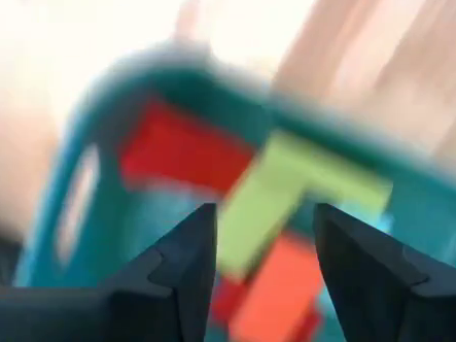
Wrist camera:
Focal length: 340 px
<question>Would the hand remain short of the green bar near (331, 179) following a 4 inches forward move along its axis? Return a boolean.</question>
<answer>false</answer>
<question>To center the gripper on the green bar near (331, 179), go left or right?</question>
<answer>That's right.</answer>
